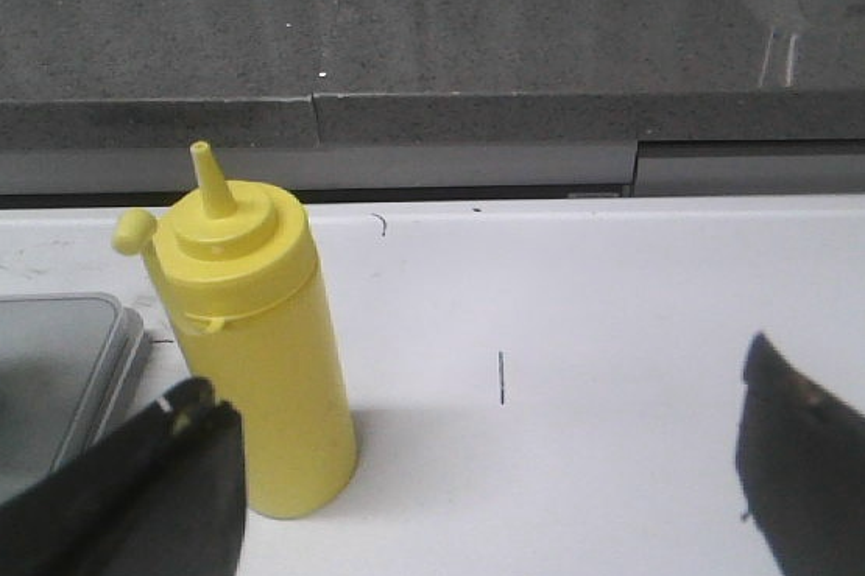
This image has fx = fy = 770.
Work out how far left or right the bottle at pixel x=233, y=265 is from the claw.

Left 90 millimeters

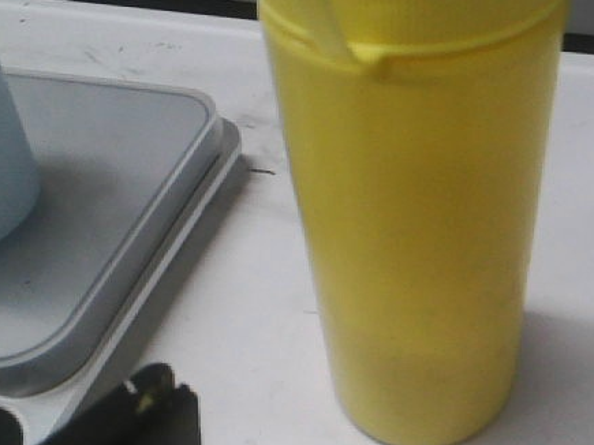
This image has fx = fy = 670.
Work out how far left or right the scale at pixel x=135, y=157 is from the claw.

Left 108 millimeters

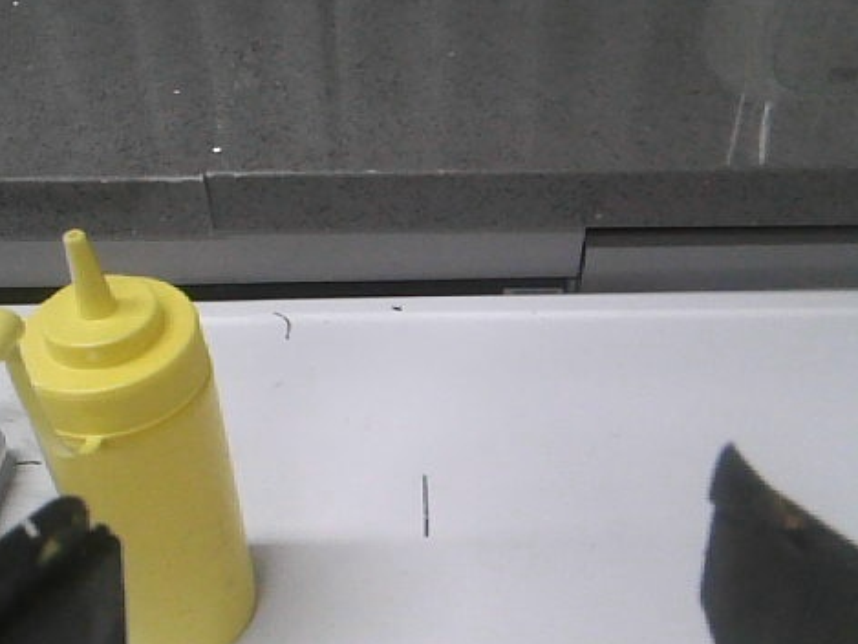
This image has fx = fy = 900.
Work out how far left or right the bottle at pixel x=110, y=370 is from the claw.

Left 90 millimeters

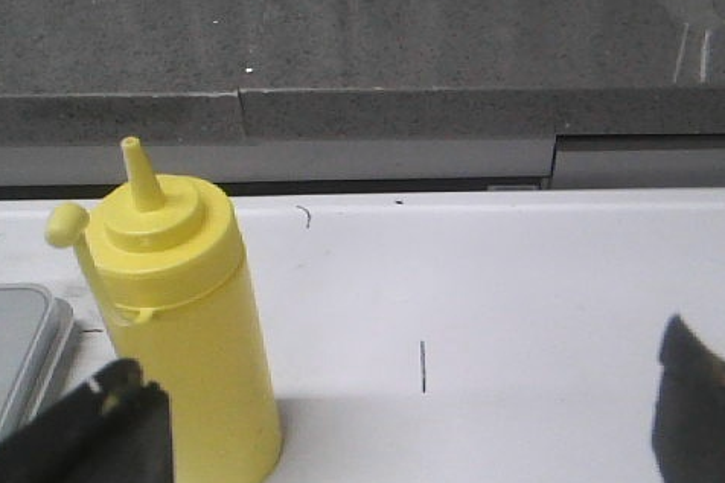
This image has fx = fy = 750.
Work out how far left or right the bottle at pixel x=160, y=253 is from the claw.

Left 91 millimeters

